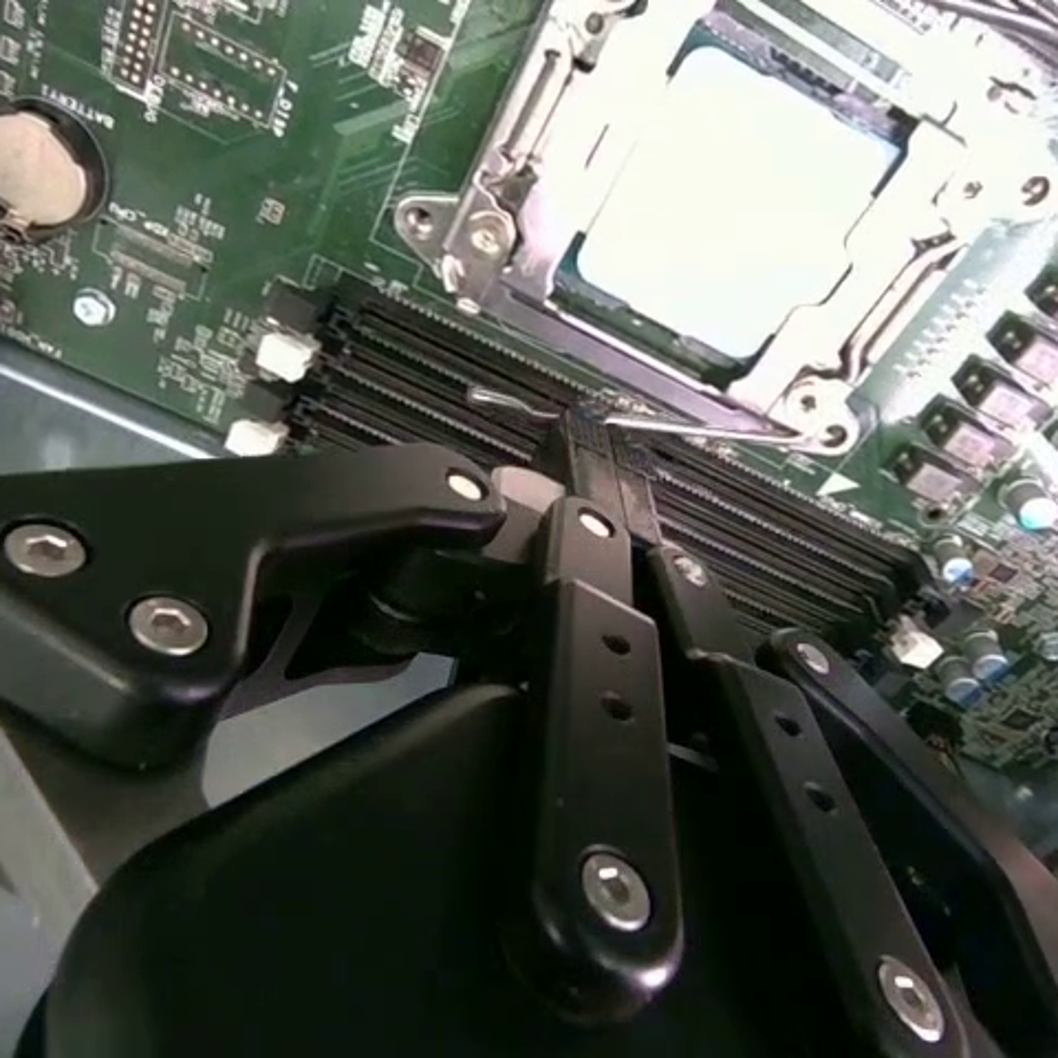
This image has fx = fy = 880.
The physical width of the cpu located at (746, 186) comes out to 4 cm.
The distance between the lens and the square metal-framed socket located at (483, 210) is 16 cm.
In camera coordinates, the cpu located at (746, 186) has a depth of 15 cm.
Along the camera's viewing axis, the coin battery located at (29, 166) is 15 cm out.
